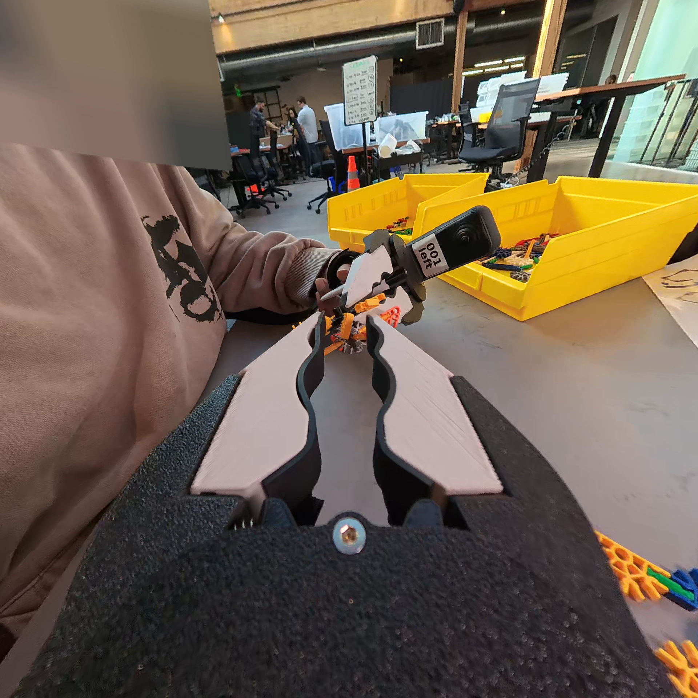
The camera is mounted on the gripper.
- the spot at (565, 300) depth estimate: 0.36 m.
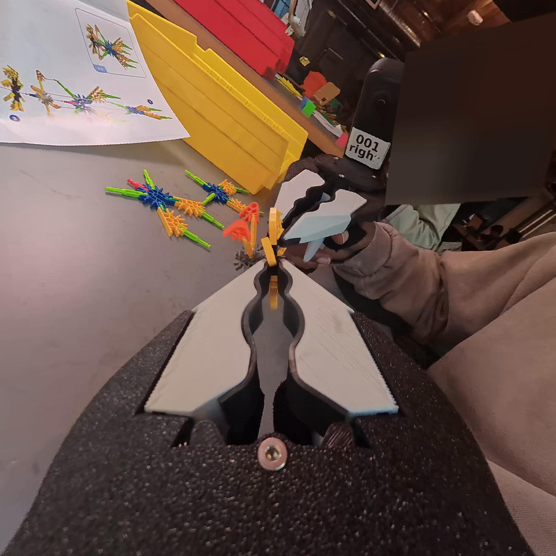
- the spot at (28, 183) depth estimate: 0.21 m.
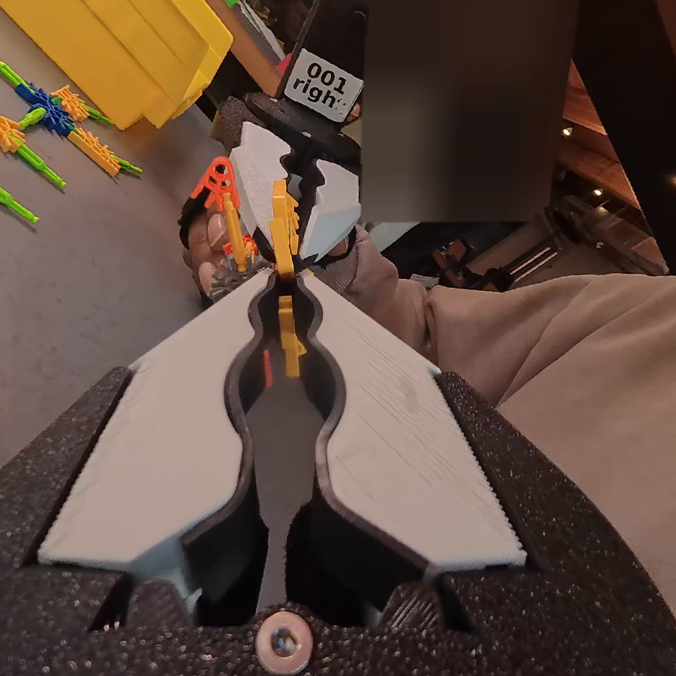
- the spot at (428, 479) depth estimate: 0.08 m.
